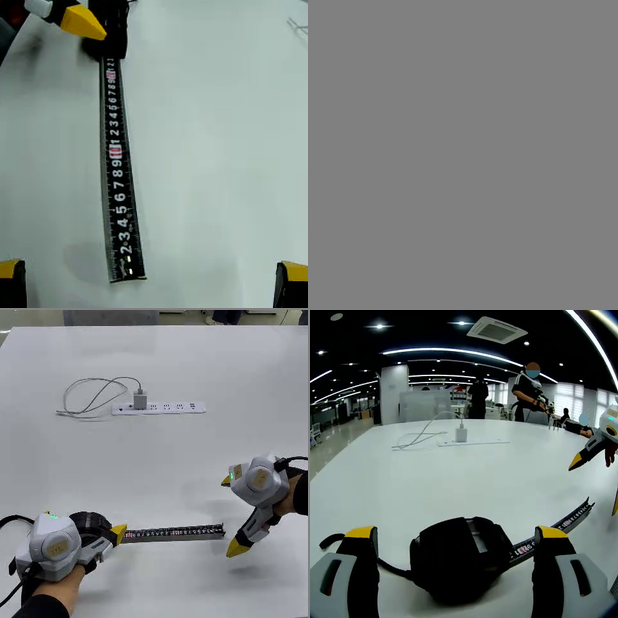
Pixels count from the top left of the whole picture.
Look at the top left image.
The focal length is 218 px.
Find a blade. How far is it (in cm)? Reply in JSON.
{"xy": [118, 173], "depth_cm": 16.9}
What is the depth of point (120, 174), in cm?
16.8
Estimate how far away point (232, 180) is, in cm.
17.5
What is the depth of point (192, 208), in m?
0.165
